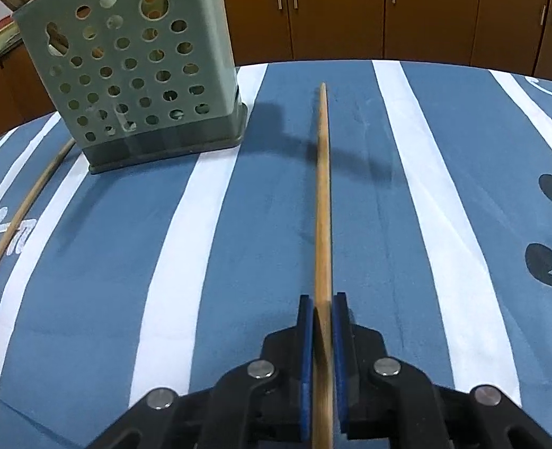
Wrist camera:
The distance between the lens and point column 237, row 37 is 46.1 inches.
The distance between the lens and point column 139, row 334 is 5.4 inches.
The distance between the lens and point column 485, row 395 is 2.3 inches.
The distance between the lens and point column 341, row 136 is 8.2 inches.
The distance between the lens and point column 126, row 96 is 7.3 inches.
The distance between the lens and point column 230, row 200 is 7.2 inches.
